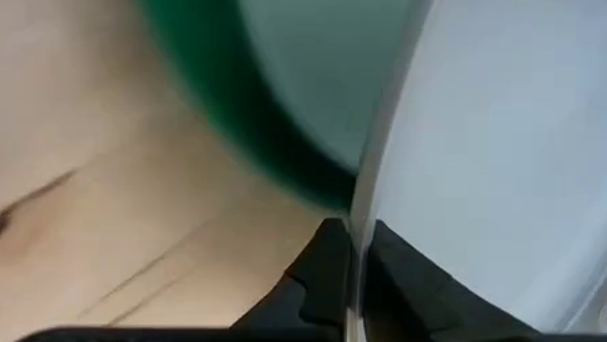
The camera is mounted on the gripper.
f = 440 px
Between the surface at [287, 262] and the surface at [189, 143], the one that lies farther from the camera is the surface at [287, 262].
